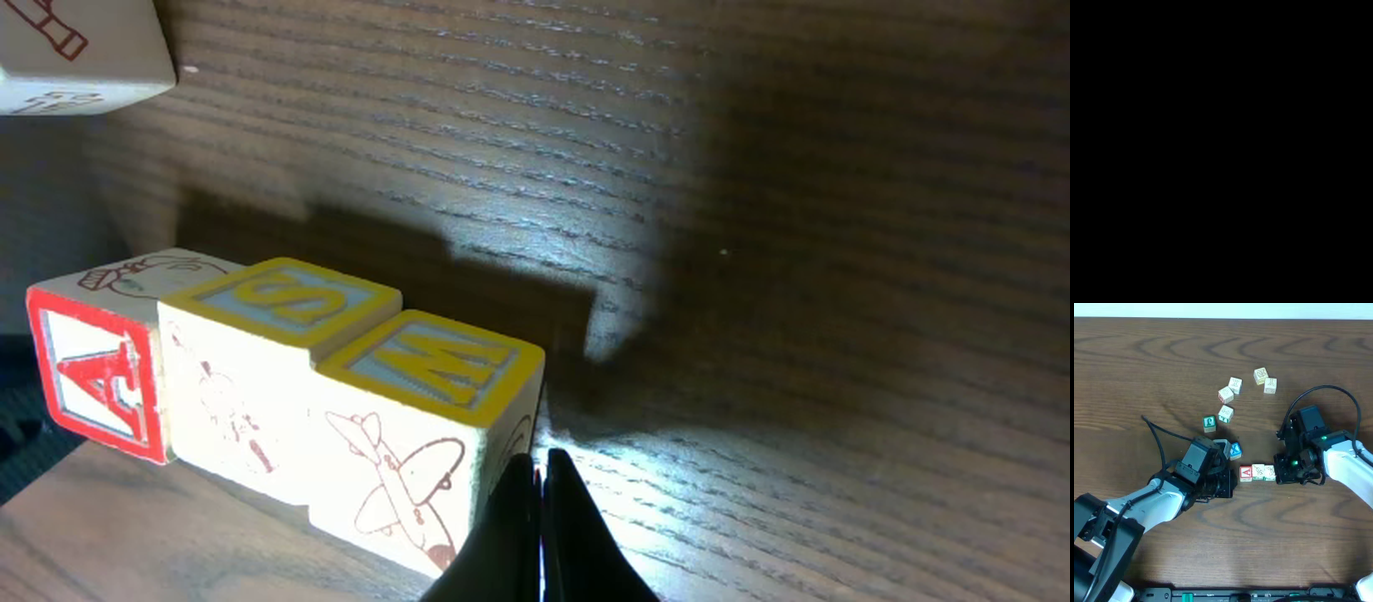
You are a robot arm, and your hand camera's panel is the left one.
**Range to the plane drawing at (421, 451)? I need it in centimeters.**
7.9 centimeters

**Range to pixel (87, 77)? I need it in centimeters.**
9.2 centimeters

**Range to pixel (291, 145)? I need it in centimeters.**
10.4 centimeters

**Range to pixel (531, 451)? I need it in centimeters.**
10.8 centimeters

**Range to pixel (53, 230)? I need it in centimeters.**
13.3 centimeters

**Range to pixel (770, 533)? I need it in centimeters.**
9.7 centimeters

